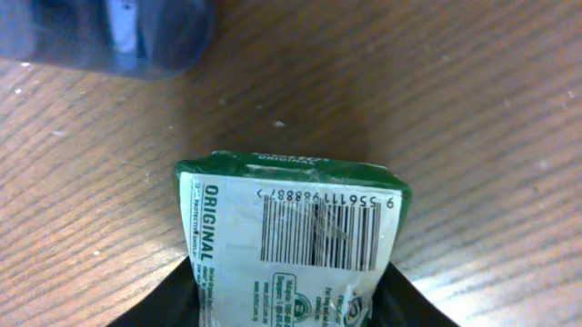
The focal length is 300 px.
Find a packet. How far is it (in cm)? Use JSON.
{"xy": [294, 218], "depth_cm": 6.8}
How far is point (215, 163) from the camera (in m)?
0.074
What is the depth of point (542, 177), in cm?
8.5
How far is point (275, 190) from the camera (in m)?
0.068
